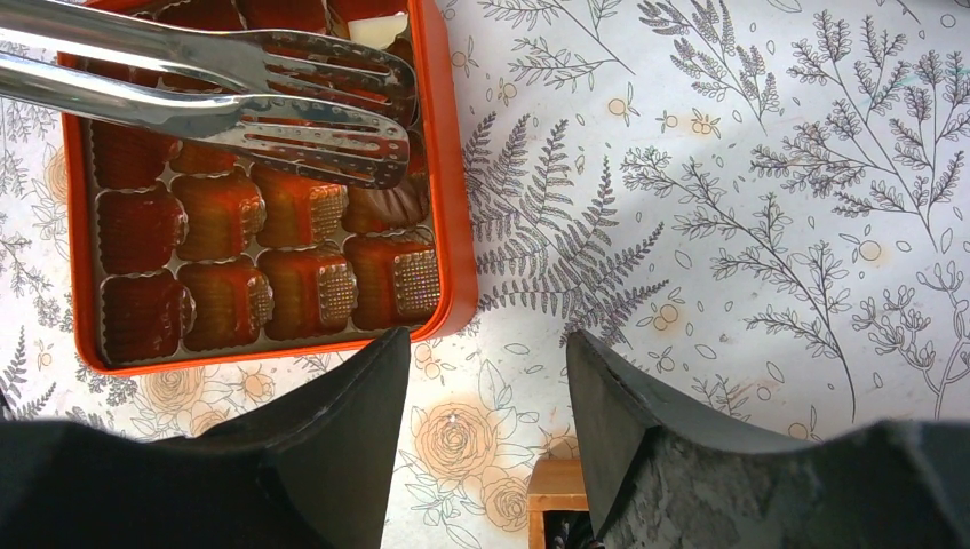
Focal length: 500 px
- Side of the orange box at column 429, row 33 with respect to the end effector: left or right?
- Left
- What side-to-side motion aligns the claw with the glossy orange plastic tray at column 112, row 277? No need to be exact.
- Left 18 centimeters
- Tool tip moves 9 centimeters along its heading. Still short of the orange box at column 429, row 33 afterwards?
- Yes
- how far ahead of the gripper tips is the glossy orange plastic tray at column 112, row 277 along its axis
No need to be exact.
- About 7 centimeters
